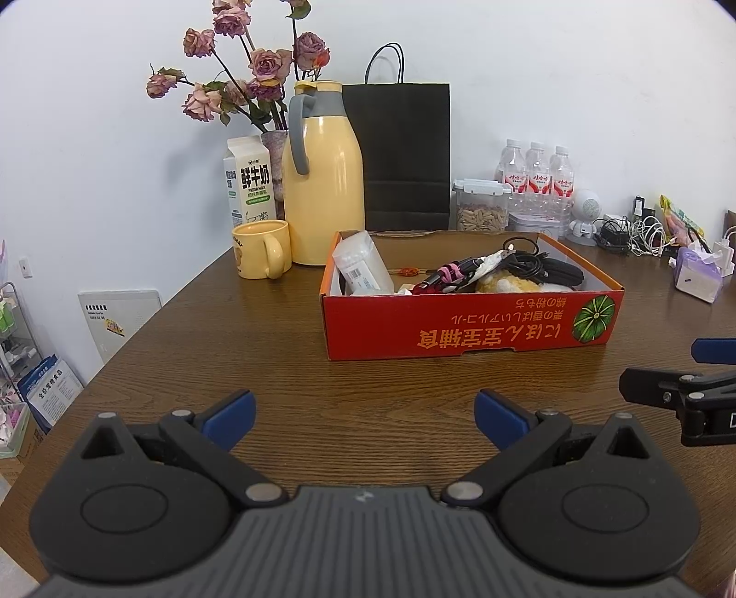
| the yellow mug seen at (259, 248)/the black paper bag seen at (405, 156) closer to camera | yellow mug |
| farther from camera (the desk seen at (275, 368) vs the yellow thermos seen at (321, 183)) | yellow thermos |
| point (348, 207) depth from viewpoint (mm) | 552 |
| point (649, 225) or point (422, 243) in front | point (422, 243) |
| more remote of point (568, 277) and point (169, 108) | point (169, 108) |
